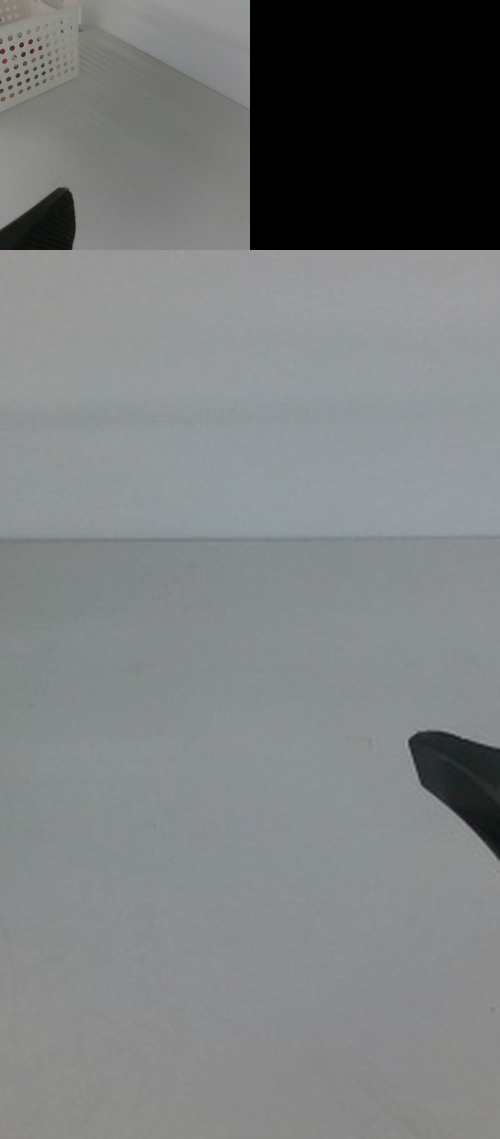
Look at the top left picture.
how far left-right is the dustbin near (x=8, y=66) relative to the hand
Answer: 0.225 metres left
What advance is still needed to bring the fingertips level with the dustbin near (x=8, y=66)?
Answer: 0.373 metres
